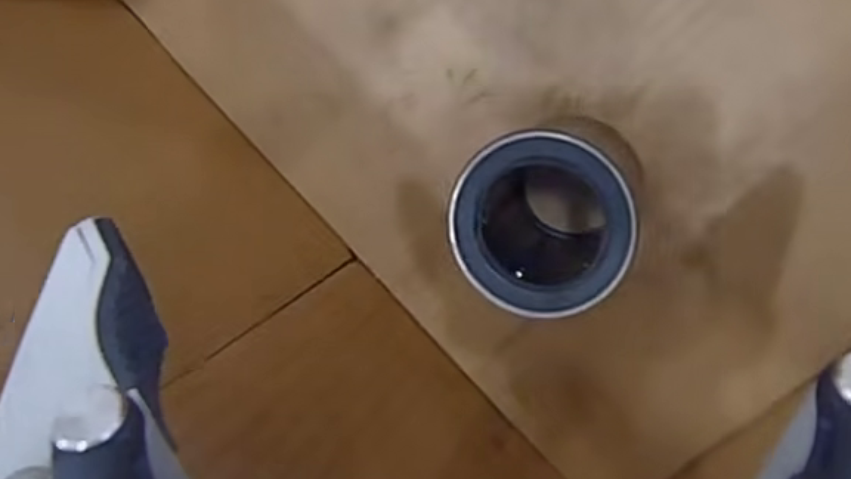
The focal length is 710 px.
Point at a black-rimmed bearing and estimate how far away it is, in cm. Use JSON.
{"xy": [544, 222], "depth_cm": 23.0}
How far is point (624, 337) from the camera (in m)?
0.26
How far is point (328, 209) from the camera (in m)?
0.27
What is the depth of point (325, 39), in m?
0.26
